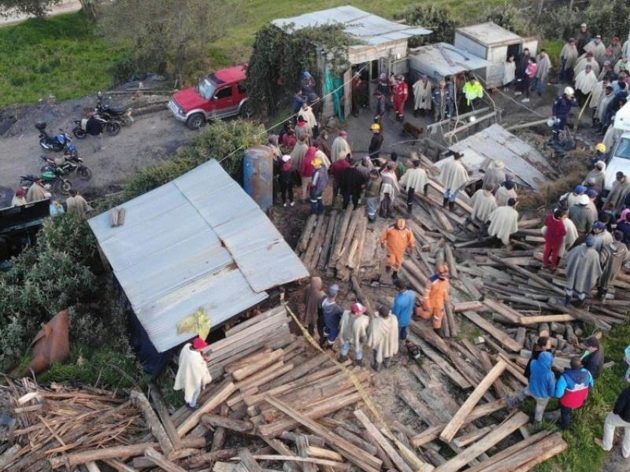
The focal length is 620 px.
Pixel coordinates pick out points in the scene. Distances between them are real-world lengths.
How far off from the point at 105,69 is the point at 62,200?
12.3 meters

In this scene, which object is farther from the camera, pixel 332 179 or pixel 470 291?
pixel 332 179

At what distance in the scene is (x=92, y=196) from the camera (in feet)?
66.4

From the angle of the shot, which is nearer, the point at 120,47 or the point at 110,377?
the point at 110,377

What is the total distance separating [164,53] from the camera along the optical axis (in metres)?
27.6

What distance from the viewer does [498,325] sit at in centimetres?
1273

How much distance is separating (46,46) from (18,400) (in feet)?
84.9

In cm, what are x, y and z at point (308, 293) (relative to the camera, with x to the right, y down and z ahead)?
(-13, 111, 1191)

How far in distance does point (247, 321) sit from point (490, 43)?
49.9 ft

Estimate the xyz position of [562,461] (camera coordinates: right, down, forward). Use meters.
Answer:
(4.06, 3.70, 10.20)

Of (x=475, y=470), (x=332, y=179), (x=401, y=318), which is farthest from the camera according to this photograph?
(x=332, y=179)

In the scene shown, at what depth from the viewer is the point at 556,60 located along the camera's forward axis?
24594 mm

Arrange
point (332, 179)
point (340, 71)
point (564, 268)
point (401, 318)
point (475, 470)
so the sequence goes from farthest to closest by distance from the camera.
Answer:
1. point (340, 71)
2. point (332, 179)
3. point (564, 268)
4. point (401, 318)
5. point (475, 470)

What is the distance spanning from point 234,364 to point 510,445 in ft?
16.0

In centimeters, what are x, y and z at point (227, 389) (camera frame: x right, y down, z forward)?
(-149, 260, 1055)

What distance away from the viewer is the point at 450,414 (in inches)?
421

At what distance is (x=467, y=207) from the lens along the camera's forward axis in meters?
16.0

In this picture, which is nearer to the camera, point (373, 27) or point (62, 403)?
point (62, 403)

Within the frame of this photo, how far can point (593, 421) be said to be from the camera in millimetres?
10828

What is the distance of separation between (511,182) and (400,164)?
12.6 ft

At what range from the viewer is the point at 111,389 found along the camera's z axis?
38.0ft

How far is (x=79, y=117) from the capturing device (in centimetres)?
2519

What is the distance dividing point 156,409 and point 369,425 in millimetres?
3709
